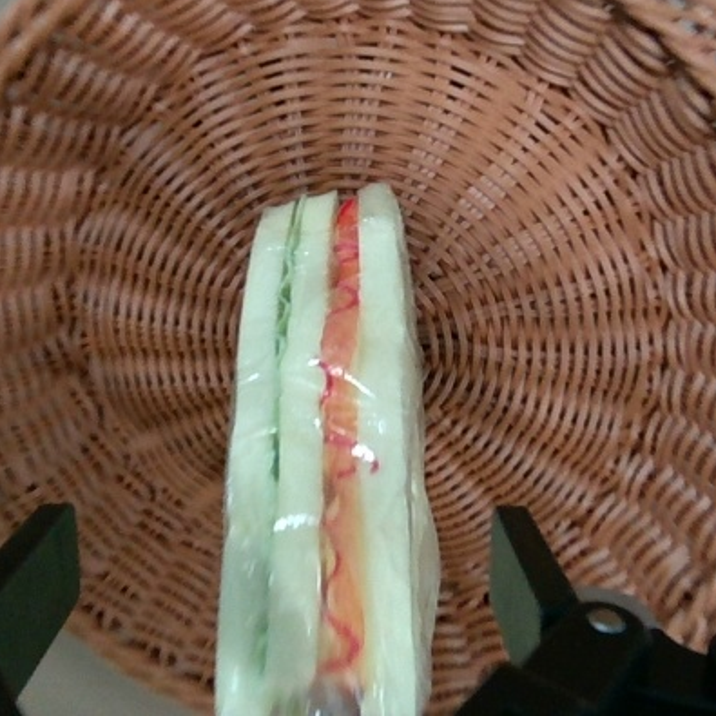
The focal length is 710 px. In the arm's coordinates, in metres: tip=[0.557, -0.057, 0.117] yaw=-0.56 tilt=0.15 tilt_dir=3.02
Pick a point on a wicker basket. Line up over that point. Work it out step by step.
Wicker basket: pixel (628, 209)
Going straight down, the gripper lands at: (303, 481)
Gap right in the picture ~ 0.096 m
Gap up in the picture ~ 0.059 m
Picture right, in the arm's axes = (cos(yaw), sin(yaw)) = (cos(-0.56), sin(-0.56)) = (0.847, -0.531)
Picture up, in the arm's axes = (-sin(yaw), cos(yaw)) = (0.531, 0.847)
Move = gap right * picture right + gap up * picture up = 0.096 * (0.847, -0.531) + 0.059 * (0.531, 0.847) = (0.113, -0.001) m
Target = tip + move = (0.557, -0.057) + (0.113, -0.001) = (0.670, -0.058) m
Length of the move = sqrt(0.113**2 + (-0.001)**2) = 0.113 m
Lined up before the move (within 0.02 m)? 0.113 >= 0.02, so no
